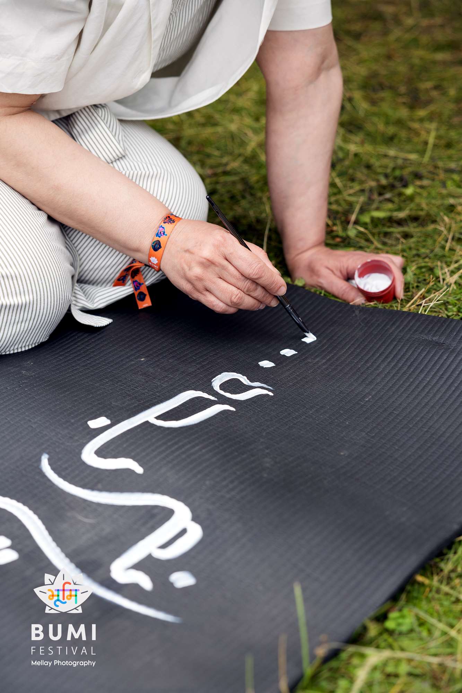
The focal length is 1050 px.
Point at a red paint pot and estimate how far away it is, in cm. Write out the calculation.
Position in the image: (381, 270)
Edge pixels: (366, 260), (388, 302)
Size in pixels = √((388 − 366)² + (302 − 260)²) = 47 px
True size ≈ 4.8 cm
Distance = focal length × true size / size in pixels = 1050 × 4.8 / 47 = 107.2 cm
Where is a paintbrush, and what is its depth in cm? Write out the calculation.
Position in the image: (245, 244)
Edge pixels: (207, 194), (307, 334)
Size in pixels = √((307 − 207)² + (334 − 194)²) = 172 px
True size ≈ 15.9 cm
Distance = focal length × true size / size in pixels = 1050 × 15.9 / 172 = 97.1 cm
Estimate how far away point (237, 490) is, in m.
0.81
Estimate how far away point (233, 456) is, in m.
0.83
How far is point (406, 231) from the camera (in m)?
1.23
